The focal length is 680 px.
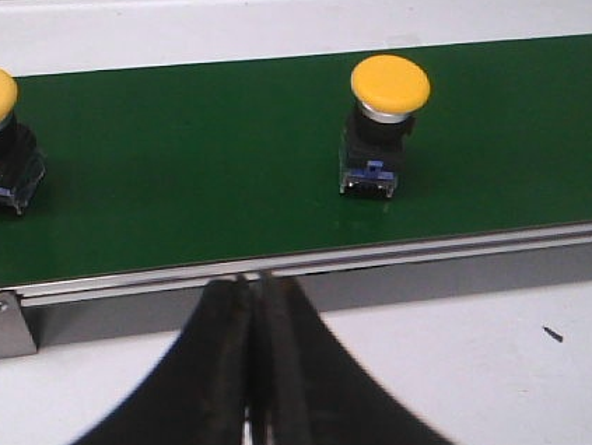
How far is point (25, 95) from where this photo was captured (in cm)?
39.8

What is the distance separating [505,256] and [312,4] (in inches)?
10.56

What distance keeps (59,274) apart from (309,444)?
11.30 inches

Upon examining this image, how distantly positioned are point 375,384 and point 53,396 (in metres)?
0.326

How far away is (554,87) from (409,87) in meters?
0.160

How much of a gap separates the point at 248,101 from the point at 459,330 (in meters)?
0.185

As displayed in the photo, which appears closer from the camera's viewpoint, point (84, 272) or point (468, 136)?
point (84, 272)

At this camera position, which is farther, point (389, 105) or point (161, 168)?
point (161, 168)

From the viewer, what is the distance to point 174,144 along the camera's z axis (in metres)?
0.388

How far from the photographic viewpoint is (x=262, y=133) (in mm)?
399

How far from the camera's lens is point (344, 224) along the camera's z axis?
367 millimetres

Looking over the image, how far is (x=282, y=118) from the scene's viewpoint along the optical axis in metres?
0.408

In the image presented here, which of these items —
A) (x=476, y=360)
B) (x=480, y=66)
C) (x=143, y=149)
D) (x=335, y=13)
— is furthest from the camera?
(x=335, y=13)

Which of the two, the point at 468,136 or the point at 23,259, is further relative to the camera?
the point at 468,136

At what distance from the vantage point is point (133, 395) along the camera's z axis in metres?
0.079

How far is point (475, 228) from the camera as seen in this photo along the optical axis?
0.374m

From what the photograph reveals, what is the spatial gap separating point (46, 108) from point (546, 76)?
0.314 meters

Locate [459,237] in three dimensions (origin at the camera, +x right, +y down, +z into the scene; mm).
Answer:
(86, 7, 371)

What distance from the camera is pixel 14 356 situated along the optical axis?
1.240ft

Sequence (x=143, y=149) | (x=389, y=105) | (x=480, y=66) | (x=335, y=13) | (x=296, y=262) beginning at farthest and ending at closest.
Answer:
(x=335, y=13) > (x=480, y=66) > (x=143, y=149) > (x=296, y=262) > (x=389, y=105)

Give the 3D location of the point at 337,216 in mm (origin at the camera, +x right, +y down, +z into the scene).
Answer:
(22, -4, 370)

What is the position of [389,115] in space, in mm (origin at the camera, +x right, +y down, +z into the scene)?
(45, -51, 329)

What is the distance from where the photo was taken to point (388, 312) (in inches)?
16.61
